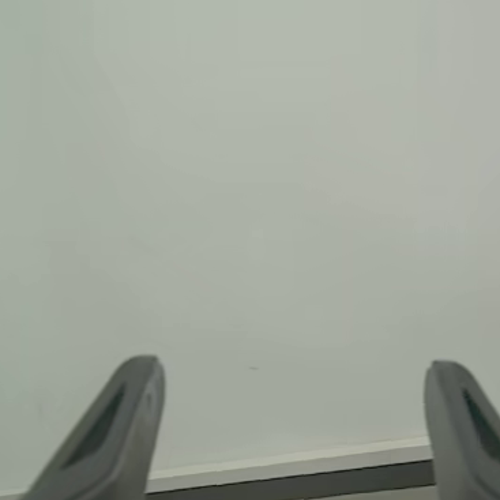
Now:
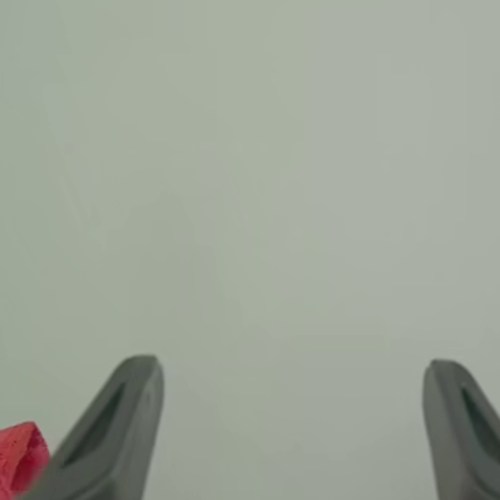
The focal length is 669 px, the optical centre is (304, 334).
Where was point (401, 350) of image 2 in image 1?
[309, 128]
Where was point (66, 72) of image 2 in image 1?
out of view
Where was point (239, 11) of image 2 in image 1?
out of view
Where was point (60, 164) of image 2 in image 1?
out of view
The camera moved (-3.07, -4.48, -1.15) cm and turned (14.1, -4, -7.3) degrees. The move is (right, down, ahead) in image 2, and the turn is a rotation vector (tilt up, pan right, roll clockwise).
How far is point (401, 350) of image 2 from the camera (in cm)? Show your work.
In image 1: (309, 128)
Lens distortion: small
Corrected for the turn = (309, 128) rotated by (-14.1, 4, 7.3) degrees = (370, 303)
Parallax in y = 303 - 350 = -47 px
Pixels from centre = 303 - 334 = -31 px
Depth = (focal length * move down - pixels from centre * move ahead) / parallax = (669 * (-4.48) - (-31) * (-1.15)) / (-47) = (-2997.12 - 35.65) / (-47) = -3032.77 / (-47) = 64.5 cm
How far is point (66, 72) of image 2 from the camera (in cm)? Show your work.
In image 1: out of view, so can't triangulate
Depth by eye ~ 64.7 cm
